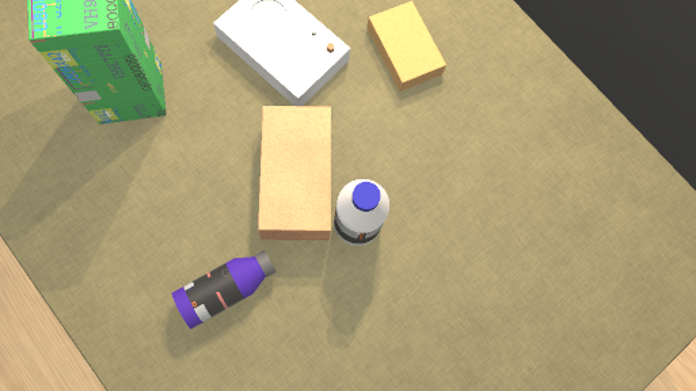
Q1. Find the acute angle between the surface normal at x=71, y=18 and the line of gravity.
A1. 0°

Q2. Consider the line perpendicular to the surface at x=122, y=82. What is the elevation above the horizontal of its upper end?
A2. 0°

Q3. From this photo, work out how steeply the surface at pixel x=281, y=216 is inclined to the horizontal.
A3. 0°

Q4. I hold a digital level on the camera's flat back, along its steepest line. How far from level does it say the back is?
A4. 15°

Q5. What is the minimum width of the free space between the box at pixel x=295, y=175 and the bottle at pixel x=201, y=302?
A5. 1.7 cm

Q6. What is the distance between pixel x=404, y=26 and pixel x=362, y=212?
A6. 29.6 cm

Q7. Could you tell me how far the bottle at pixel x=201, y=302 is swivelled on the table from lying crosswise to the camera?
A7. 30°

